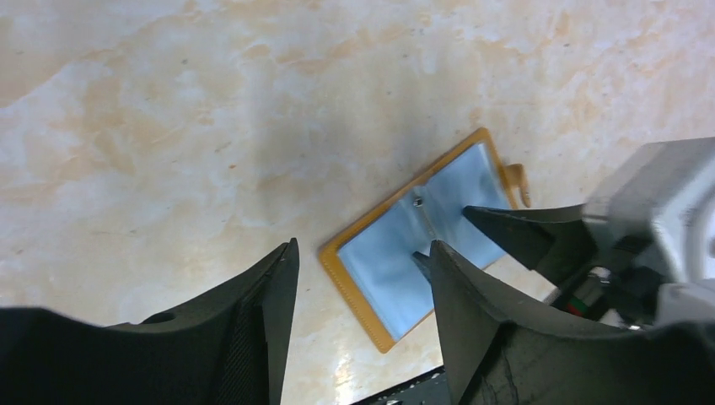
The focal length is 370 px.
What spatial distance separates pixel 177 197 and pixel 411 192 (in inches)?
5.79

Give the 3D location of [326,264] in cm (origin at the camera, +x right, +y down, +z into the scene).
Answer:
(-2.4, 4.0, 23.8)

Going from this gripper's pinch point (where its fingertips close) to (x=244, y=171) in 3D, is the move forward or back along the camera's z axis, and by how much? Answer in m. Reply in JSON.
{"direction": "forward", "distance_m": 0.053}

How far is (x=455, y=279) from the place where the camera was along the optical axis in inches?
4.15

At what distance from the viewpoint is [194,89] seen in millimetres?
182

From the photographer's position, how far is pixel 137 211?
0.598 ft

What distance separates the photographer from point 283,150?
0.689ft

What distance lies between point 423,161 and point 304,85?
0.322 ft

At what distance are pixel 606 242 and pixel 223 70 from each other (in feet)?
0.605

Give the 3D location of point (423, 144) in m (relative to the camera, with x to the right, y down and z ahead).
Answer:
(0.042, -0.040, 0.253)

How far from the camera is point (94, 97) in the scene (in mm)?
165

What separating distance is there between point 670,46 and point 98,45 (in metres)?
0.485

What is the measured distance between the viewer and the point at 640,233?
0.104 m

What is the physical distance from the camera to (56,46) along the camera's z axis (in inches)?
6.09

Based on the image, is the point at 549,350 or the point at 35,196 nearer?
the point at 549,350

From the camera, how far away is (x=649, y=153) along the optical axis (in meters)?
0.122

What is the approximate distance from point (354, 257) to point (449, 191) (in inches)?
3.41

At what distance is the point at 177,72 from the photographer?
17.7 centimetres

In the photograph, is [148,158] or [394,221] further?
[394,221]

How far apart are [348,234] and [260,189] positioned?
0.215 feet

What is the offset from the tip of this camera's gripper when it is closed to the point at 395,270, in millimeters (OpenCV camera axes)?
(24, 30, 116)

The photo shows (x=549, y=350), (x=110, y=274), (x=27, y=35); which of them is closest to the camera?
(x=549, y=350)

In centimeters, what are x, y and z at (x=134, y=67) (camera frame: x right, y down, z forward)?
(-10.7, -6.3, 16.9)

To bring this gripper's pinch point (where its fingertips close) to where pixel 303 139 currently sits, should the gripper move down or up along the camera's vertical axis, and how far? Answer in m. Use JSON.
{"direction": "up", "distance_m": 0.056}

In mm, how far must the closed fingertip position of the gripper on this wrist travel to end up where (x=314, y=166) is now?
87

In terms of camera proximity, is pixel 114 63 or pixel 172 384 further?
pixel 114 63

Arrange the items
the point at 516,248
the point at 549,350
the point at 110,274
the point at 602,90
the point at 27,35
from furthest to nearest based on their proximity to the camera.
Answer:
the point at 602,90
the point at 516,248
the point at 110,274
the point at 27,35
the point at 549,350
